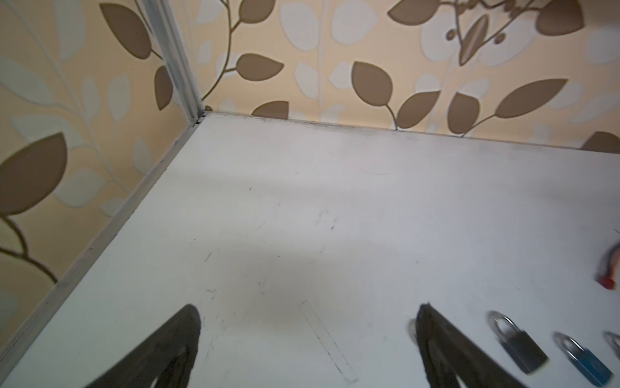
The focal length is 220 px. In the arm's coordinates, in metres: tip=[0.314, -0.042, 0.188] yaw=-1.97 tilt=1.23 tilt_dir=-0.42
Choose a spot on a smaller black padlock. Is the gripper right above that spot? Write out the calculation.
Smaller black padlock: at (517, 342)
Going straight down, the gripper lands at: (296, 376)
Error right in the image ≈ 0.245 m
Error up in the image ≈ 0.025 m
Image right, in the arm's axes = (cos(yaw), sin(yaw)) = (cos(-1.97), sin(-1.97)) = (-0.389, -0.921)
Image up, in the arm's axes = (-sin(yaw), cos(yaw)) = (0.921, -0.389)
Move = error right × image right + error up × image up = 0.245 × (-0.389, -0.921) + 0.025 × (0.921, -0.389) = (-0.072, -0.235) m
Goal = tip + move = (0.314, -0.042) + (-0.072, -0.235) = (0.242, -0.277) m
Distance to move = √((-0.072)² + (-0.235)²) = 0.246 m
Lined up (within 0.02 m)? 0.246 ≥ 0.02, so no
